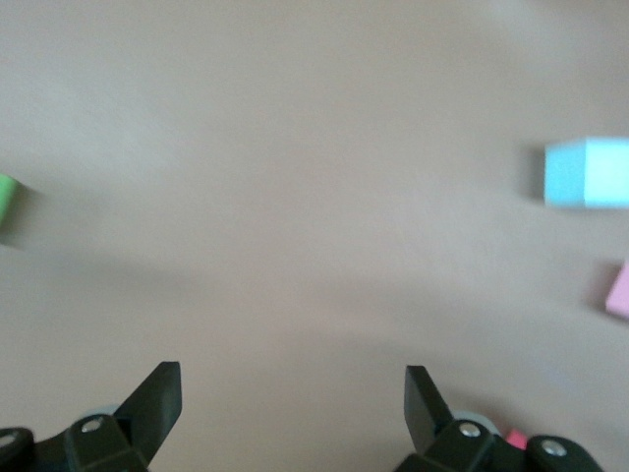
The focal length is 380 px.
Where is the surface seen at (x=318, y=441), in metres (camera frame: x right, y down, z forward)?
(0.002, 0.226, 0.427)

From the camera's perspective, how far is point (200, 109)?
385 mm

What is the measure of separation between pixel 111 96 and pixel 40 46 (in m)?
0.076

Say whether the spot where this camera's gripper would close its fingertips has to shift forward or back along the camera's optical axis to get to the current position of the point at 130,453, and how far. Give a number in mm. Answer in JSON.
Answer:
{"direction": "back", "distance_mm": 79}

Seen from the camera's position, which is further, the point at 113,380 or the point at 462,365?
the point at 462,365

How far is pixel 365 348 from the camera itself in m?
0.425

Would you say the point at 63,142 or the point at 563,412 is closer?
the point at 63,142

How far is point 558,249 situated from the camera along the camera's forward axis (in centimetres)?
44.6

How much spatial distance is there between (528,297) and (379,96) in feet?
0.946

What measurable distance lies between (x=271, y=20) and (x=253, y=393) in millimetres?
394

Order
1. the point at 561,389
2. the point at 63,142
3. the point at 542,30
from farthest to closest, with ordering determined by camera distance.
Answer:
the point at 561,389 > the point at 542,30 > the point at 63,142

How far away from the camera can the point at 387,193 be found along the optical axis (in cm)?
41.5

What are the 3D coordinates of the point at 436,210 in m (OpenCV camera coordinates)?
(0.133, -0.033, 0.424)

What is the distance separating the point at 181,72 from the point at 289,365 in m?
0.325

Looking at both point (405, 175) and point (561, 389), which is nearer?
point (405, 175)

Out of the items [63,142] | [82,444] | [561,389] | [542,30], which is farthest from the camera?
[561,389]

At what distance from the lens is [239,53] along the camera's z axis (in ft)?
1.263

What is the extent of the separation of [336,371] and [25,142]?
15.49 inches

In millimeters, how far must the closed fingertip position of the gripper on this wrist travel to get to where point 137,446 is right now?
66

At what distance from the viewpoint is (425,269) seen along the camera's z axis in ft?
1.401

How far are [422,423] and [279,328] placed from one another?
29.9 centimetres

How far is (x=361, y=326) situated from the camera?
42.3 cm

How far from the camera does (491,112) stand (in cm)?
42.3

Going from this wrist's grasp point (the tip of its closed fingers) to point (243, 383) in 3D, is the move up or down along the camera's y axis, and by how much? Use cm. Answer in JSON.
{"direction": "down", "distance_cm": 9.2}

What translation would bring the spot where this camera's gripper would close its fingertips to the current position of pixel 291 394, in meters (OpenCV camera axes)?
(-0.019, 0.108, 0.255)

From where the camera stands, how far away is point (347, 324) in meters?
0.421

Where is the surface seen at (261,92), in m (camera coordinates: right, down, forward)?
(-0.057, -0.151, 0.391)
